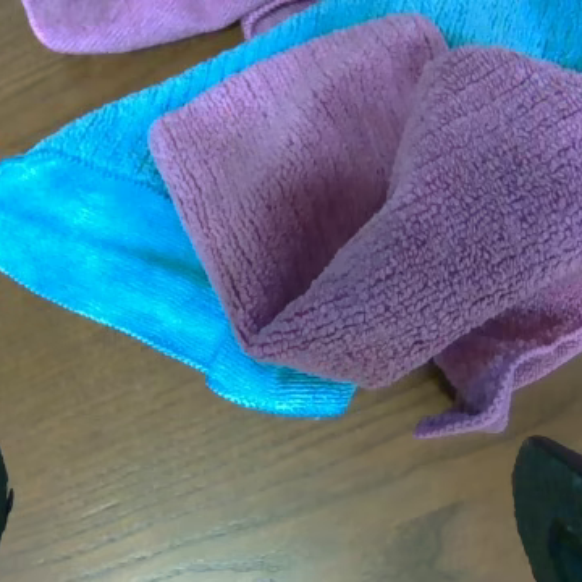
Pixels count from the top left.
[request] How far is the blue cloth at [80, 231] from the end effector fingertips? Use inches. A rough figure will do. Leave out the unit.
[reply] 7
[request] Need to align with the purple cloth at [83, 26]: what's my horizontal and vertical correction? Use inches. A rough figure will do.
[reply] left 3 / up 3
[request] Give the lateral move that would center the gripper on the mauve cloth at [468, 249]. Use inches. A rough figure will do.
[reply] right 2
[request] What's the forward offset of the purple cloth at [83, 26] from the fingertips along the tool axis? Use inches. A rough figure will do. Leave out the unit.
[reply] 8
